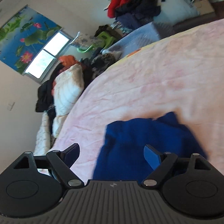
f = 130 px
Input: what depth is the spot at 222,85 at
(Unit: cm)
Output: 16.1 cm from the camera.
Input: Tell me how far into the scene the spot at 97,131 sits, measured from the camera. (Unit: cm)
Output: I'd say 40.5 cm.
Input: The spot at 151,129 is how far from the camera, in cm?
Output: 23.5 cm or so.
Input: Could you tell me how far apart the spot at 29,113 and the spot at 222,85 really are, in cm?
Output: Looks like 226.6 cm.
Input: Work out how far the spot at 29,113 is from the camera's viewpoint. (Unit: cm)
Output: Around 180.5 cm.
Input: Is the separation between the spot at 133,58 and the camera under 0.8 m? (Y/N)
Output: Y
